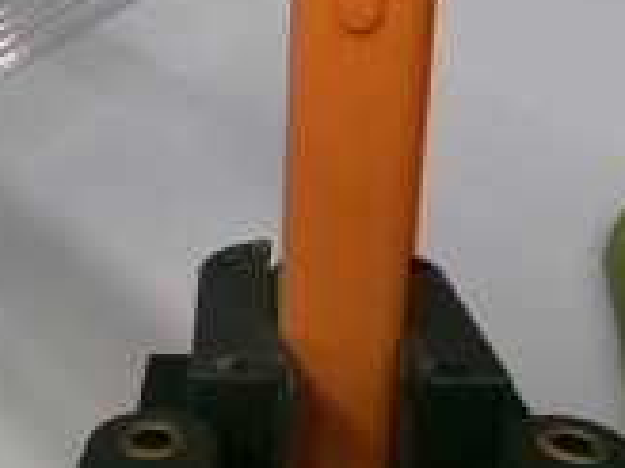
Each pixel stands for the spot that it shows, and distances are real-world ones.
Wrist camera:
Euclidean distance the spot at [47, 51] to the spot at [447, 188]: 16 centimeters.
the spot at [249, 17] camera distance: 31 centimeters.
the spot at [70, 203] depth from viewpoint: 25 centimeters.
